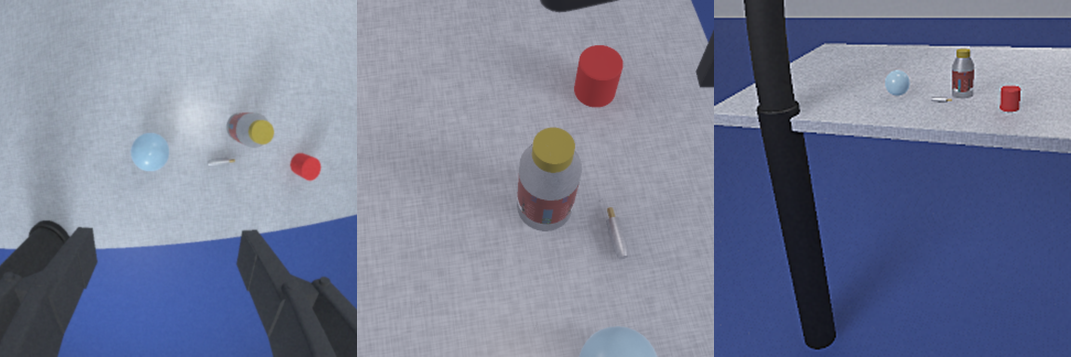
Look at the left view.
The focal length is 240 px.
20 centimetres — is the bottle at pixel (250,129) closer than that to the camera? Nope.
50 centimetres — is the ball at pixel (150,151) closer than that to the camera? Yep.
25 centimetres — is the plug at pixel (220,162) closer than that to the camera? Nope.
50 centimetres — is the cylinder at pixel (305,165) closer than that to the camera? Yep.
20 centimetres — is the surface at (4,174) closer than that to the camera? Nope.
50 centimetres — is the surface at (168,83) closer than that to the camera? Yep.
